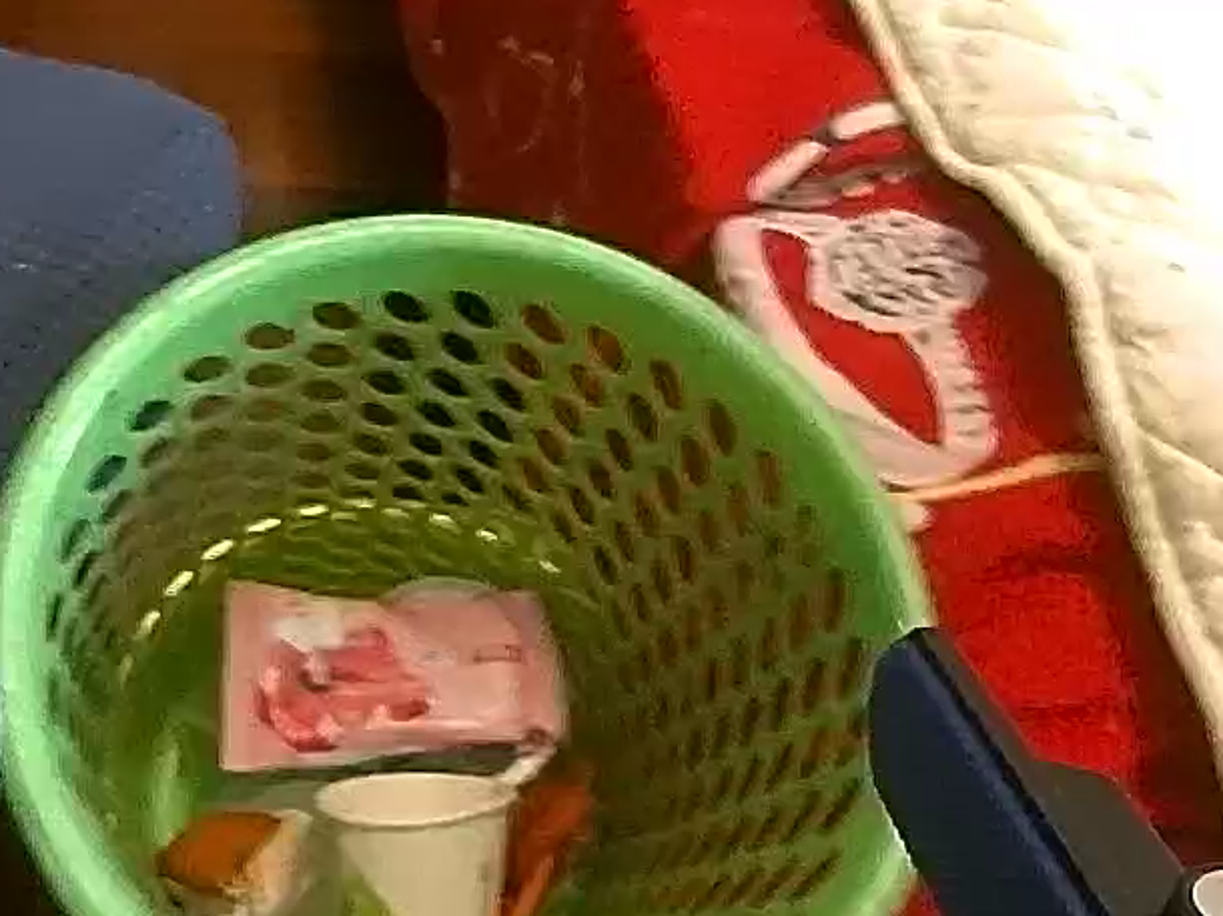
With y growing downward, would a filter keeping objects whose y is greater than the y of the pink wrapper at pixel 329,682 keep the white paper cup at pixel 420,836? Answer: yes
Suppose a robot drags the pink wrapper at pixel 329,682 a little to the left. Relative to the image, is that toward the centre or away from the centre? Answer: away from the centre
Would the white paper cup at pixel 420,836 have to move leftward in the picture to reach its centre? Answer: no
